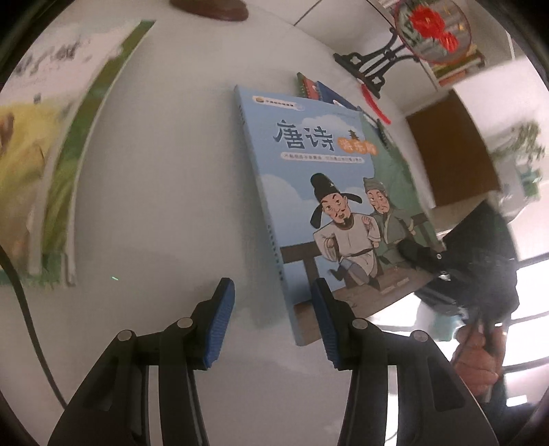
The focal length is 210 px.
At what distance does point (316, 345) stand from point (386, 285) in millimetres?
75

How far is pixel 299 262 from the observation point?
13.2 centimetres

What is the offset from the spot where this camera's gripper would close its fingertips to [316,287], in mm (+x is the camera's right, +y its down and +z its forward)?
(24, -3, -23)

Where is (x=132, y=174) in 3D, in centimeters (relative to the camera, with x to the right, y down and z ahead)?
(-8.5, -3.3, 10.6)

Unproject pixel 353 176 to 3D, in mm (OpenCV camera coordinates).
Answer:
(71, -46, 173)

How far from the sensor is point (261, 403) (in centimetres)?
11.5

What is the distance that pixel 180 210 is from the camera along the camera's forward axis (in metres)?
0.119

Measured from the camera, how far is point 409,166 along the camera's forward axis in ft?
1.211

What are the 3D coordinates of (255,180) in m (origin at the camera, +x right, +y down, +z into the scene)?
(-0.013, -0.036, 0.153)

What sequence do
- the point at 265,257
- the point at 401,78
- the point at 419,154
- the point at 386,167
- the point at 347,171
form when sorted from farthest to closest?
1. the point at 419,154
2. the point at 401,78
3. the point at 386,167
4. the point at 347,171
5. the point at 265,257

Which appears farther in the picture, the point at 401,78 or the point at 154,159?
the point at 401,78

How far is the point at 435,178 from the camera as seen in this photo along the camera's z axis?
1.592ft

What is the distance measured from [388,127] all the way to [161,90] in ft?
1.460

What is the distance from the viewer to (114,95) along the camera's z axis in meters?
0.100

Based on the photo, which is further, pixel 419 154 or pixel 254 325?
pixel 419 154

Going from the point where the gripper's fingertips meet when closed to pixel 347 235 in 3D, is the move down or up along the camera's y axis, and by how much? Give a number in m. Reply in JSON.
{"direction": "up", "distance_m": 0.030}

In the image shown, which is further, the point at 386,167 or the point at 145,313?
the point at 386,167

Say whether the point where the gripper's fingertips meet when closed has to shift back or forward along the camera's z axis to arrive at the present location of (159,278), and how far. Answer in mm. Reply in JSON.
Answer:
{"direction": "back", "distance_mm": 27}

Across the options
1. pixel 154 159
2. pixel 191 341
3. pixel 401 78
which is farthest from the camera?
pixel 401 78

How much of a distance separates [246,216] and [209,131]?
0.070m

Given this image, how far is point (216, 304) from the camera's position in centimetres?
9.2

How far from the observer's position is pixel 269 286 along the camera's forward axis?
5.54 inches

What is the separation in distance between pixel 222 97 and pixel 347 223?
149 millimetres

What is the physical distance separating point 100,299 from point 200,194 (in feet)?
0.296

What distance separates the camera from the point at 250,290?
133 millimetres

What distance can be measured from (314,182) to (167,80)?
152 mm

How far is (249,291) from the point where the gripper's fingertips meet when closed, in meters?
0.016
